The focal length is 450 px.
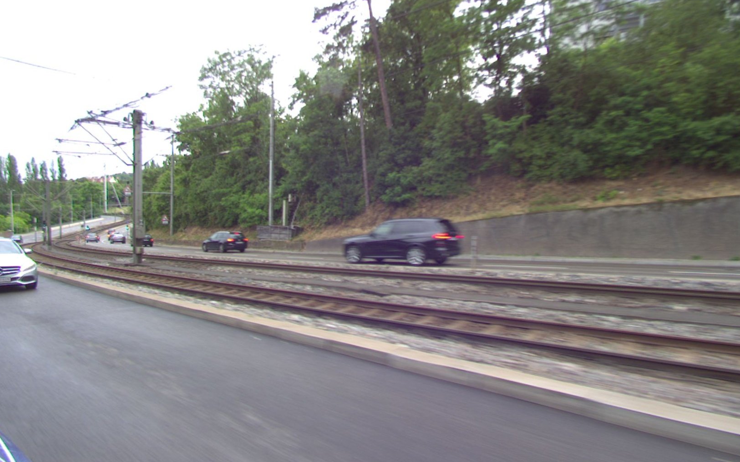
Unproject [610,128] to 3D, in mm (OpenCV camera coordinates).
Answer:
(11128, -4609, 21112)

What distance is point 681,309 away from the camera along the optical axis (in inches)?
295

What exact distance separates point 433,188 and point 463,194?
191 centimetres

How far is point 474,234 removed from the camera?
1615cm

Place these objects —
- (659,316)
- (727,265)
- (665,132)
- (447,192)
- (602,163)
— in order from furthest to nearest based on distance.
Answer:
(447,192) > (602,163) > (665,132) > (727,265) > (659,316)

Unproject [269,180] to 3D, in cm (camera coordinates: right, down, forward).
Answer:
(-838, -412, 3758)

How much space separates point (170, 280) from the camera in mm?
15546

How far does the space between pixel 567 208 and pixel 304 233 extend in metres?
18.0

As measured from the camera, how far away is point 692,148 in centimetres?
1818

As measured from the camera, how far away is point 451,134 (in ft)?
88.4

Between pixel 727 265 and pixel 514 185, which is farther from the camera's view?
pixel 514 185

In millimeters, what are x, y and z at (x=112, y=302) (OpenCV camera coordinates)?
(-5770, 1547, 10124)

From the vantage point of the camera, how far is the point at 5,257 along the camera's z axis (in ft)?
43.5

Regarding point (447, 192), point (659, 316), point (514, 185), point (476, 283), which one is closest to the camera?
point (659, 316)

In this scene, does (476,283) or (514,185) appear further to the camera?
(514,185)

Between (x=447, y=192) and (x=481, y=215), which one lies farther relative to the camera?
(x=447, y=192)

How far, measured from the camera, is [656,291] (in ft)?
31.7

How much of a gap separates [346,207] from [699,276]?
66.8 feet

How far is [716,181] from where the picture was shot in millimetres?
17883

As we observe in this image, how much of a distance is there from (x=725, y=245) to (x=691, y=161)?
4208 mm

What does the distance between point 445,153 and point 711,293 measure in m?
17.0

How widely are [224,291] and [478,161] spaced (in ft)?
56.1

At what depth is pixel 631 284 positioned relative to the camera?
10.5 metres
